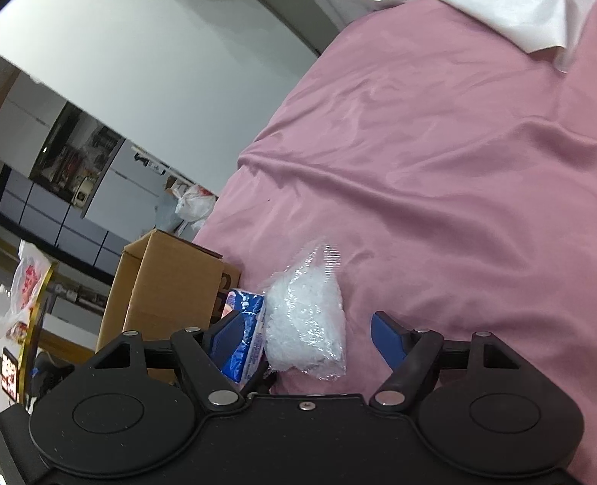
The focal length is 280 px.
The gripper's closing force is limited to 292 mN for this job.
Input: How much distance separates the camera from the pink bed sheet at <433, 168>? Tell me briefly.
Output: Maybe 150 mm.
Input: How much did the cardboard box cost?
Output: Can't tell from the photo.
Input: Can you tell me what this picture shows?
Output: A black gripper with blue pads reaches toward a clear plastic bag of white material, a blue and white packet and a cardboard box on a pink sheet, with a kitchen-like area behind.
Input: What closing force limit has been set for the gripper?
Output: The closing force limit is 292 mN.
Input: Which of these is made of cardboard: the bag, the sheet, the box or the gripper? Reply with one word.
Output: Box
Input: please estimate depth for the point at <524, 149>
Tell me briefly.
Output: Depth: 108 mm.
